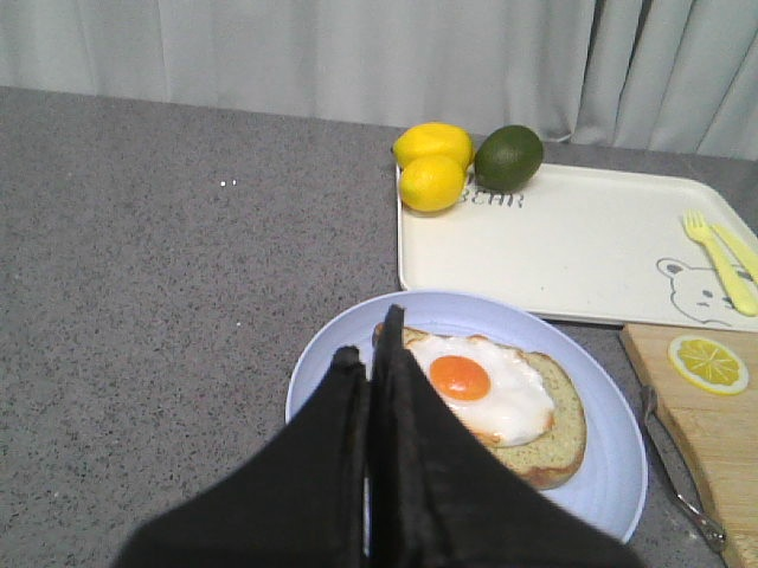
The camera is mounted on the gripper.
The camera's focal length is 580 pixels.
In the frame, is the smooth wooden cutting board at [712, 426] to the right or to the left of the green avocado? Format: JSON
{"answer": "right"}

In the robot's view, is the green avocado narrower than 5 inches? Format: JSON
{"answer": true}

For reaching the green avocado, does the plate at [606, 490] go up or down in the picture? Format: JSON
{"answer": "up"}

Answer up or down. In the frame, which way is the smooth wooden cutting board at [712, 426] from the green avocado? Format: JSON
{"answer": "down"}

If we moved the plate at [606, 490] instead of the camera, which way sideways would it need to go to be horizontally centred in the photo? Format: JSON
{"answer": "left"}

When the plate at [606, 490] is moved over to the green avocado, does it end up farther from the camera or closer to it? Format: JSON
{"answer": "farther"}

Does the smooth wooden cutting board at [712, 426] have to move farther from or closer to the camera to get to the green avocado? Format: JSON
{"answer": "farther"}

